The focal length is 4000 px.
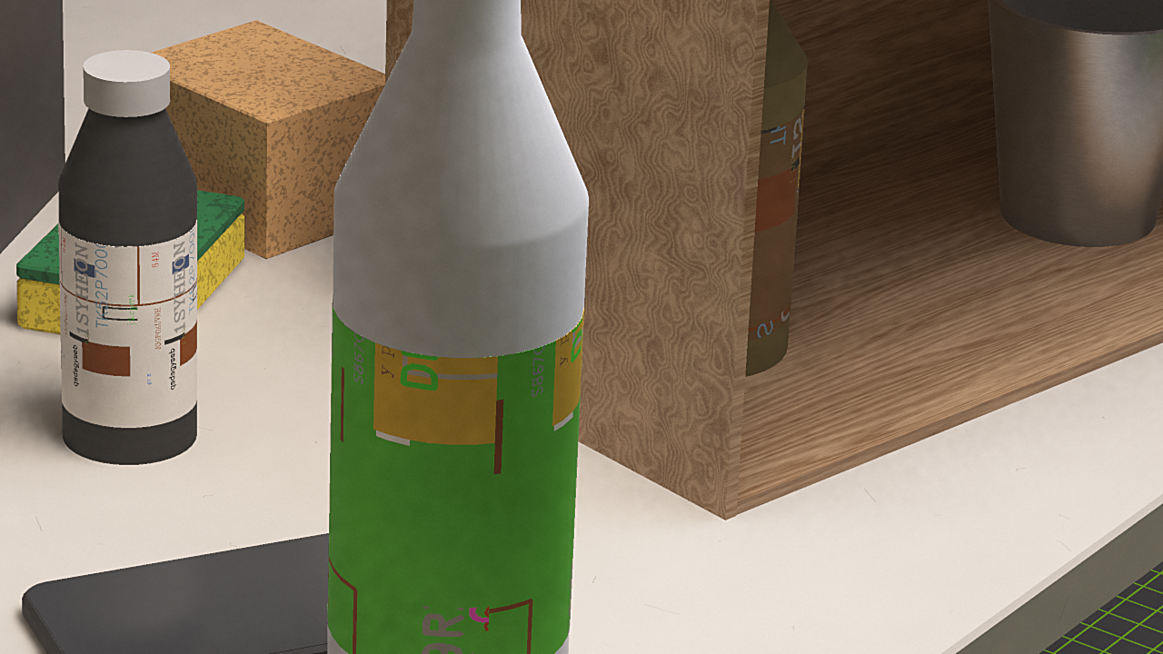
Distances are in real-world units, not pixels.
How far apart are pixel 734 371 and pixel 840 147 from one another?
0.317m

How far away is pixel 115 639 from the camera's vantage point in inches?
51.24

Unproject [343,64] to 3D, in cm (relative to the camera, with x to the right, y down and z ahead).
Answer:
(-9.7, -10.6, 162.6)

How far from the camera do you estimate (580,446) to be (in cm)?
145.8

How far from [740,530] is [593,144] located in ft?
0.477

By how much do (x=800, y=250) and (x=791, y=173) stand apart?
132 millimetres

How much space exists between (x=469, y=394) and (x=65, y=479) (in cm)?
28.3

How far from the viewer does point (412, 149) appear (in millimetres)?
1163

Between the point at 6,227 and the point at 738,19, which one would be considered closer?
the point at 738,19

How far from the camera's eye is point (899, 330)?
1.546m

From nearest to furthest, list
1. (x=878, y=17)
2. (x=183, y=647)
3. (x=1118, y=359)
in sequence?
(x=183, y=647) < (x=1118, y=359) < (x=878, y=17)

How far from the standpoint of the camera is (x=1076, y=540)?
55.40 inches

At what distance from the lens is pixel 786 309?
151.0 centimetres

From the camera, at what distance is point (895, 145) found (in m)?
1.709

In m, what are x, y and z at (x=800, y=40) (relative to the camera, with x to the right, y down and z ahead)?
(0.090, -0.118, 1.643)

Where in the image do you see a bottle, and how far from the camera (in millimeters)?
(128,270), 1397 millimeters

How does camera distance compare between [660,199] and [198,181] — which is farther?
[198,181]

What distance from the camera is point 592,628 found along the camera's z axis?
1337 mm
